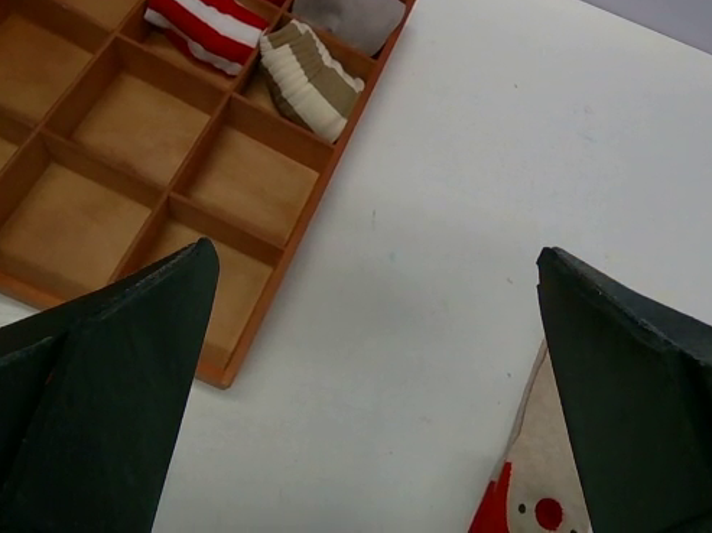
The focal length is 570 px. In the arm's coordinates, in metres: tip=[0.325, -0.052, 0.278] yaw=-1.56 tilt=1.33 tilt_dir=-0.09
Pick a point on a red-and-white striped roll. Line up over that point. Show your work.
Red-and-white striped roll: at (208, 26)
Going straight down, the gripper lands at: (243, 369)
Gap right in the image ≈ -0.060 m
Gap up in the image ≈ 0.230 m
Image right, in the arm's axes = (cos(yaw), sin(yaw)) = (cos(-1.56), sin(-1.56)) = (0.011, -1.000)
Image up, in the arm's axes = (-sin(yaw), cos(yaw)) = (1.000, 0.011)
Move = gap right × image right + gap up × image up = -0.060 × (0.011, -1.000) + 0.230 × (1.000, 0.011) = (0.229, 0.063) m
Target = tip + move = (0.325, -0.052) + (0.229, 0.063) = (0.554, 0.011) m
Distance to move = √(0.229² + 0.063²) = 0.238 m
Already lined up (within 0.02 m)? 0.238 ≥ 0.02, so no
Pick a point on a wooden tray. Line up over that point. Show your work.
Wooden tray: at (97, 150)
Going straight down, the gripper lands at: (243, 369)
Gap right in the image ≈ -0.117 m
Gap up in the image ≈ 0.136 m
Image right, in the arm's axes = (cos(yaw), sin(yaw)) = (cos(-1.56), sin(-1.56)) = (0.011, -1.000)
Image up, in the arm's axes = (-sin(yaw), cos(yaw)) = (1.000, 0.011)
Move = gap right × image right + gap up × image up = -0.117 × (0.011, -1.000) + 0.136 × (1.000, 0.011) = (0.135, 0.118) m
Target = tip + move = (0.325, -0.052) + (0.135, 0.118) = (0.460, 0.066) m
Distance to move = √(0.135² + 0.118²) = 0.179 m
Already lined up (within 0.02 m)? 0.179 ≥ 0.02, so no
